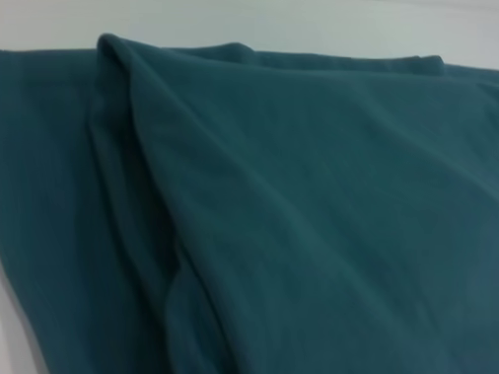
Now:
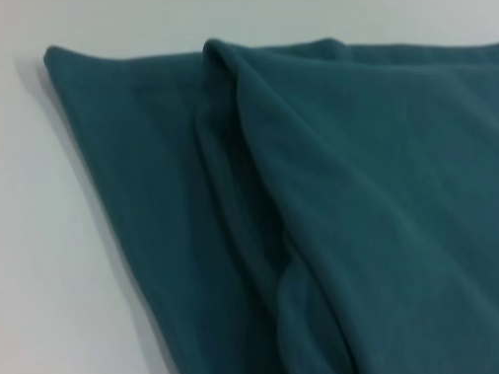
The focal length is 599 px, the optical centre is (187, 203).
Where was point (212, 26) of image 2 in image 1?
[116, 24]
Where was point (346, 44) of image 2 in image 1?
[254, 51]
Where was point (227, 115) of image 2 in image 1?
[122, 113]
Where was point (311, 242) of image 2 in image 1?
[199, 244]
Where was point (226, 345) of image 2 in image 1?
[108, 358]
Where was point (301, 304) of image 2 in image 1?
[186, 311]
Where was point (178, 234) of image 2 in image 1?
[63, 237]
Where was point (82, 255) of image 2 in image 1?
out of view
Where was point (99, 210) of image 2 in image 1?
out of view
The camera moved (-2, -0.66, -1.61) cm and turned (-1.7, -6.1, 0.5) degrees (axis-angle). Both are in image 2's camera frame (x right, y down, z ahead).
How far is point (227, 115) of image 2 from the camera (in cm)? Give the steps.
In image 1: (122, 113)
Lens distortion: small
Corrected for the turn = (122, 113) rotated by (1.7, 6.1, -0.5) degrees = (185, 96)
Parallax in x = 185 - 227 = -42 px
Pixels from centre = 185 - 187 = -2 px
Depth = (focal length × move right - pixels from centre × move ahead) / parallax = (599 × (-2) - (-2) × (-1.61)) / (-42) = (-1198 - 3.22) / (-42) = -1201.22 / (-42) = 28.6 cm
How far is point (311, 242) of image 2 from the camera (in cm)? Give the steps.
In image 1: (199, 244)
Lens distortion: small
Corrected for the turn = (199, 244) rotated by (1.7, 6.1, -0.5) degrees = (263, 226)
Parallax in x = 263 - 311 = -48 px
Pixels from centre = 263 - 187 = 76 px
Depth = (focal length × move right - pixels from centre × move ahead) / parallax = (599 × (-2) - 76 × (-1.61)) / (-48) = (-1198 - (-122.36)) / (-48) = -1075.64 / (-48) = 22.4 cm
